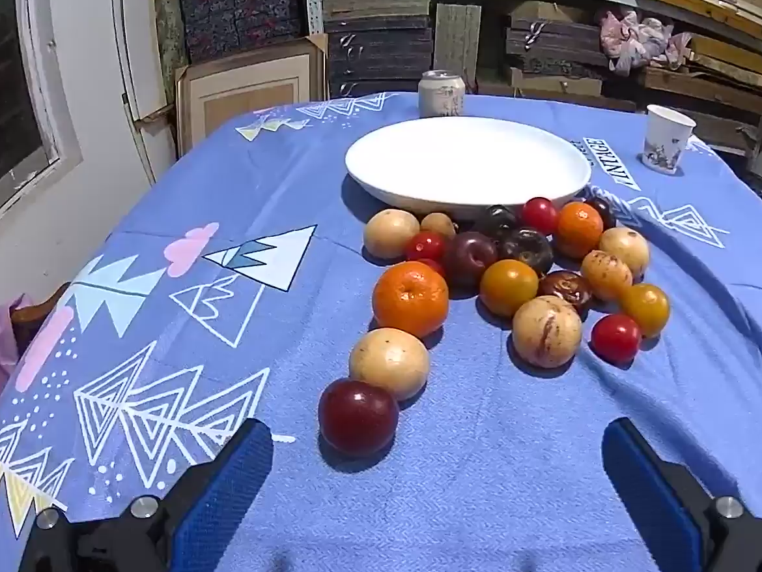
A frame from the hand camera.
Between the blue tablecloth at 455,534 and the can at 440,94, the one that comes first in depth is the blue tablecloth.
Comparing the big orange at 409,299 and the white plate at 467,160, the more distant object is the white plate.
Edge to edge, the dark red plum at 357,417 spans 3.9 cm.
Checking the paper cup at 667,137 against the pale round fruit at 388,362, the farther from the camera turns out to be the paper cup.
